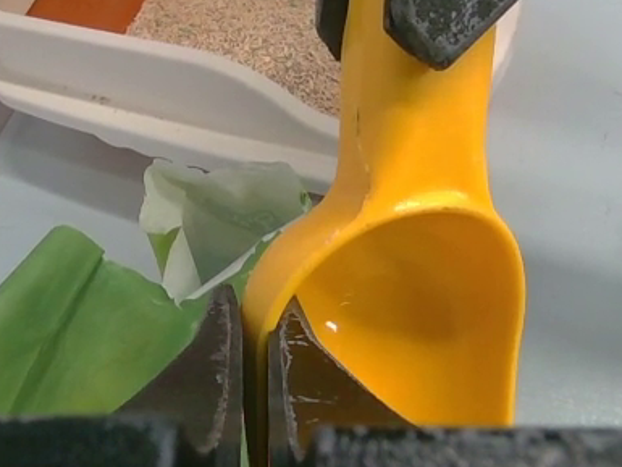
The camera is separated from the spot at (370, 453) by 3.6 cm.
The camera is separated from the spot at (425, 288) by 14.5 cm.
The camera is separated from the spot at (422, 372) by 15.3 cm.
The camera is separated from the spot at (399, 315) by 15.1 cm.
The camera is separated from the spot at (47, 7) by 51.3 cm.
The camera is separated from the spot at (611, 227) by 47.0 cm.
